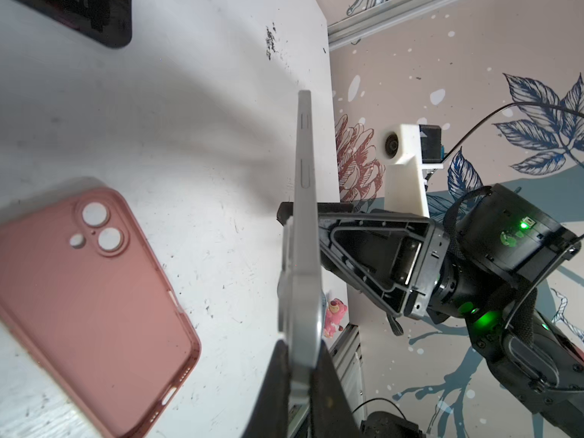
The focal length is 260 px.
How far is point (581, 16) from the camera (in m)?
0.467
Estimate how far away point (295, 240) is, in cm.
7.3
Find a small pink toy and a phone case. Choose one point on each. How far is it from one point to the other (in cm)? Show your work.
Small pink toy: at (336, 309), depth ≈ 46.4 cm
Phone case: at (83, 299), depth ≈ 15.5 cm
Offset in the image plane ≈ 23.4 cm
Depth offset = 46.4 - 15.5 = 30.9 cm
Total distance = √(offset in the image plane² + depth offset²) = √(23.4² + 30.9²) = 38.8 cm
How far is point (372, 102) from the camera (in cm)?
65.0
